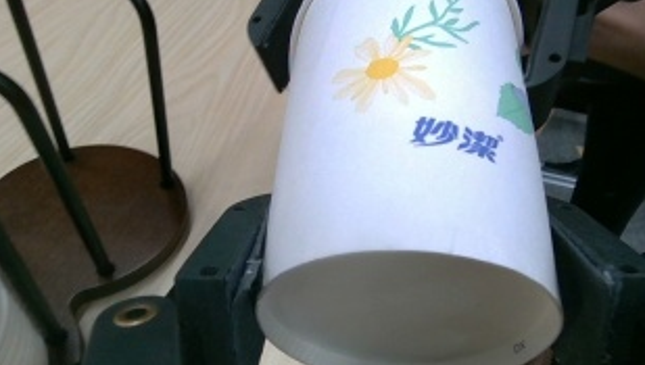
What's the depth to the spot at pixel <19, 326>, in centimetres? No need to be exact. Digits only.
17

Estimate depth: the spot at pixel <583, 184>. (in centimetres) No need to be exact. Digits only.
45

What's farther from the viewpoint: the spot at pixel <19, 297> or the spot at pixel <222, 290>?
spot at pixel <19, 297>

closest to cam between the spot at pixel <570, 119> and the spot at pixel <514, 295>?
spot at pixel <514, 295>

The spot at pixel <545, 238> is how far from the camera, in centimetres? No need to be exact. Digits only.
7

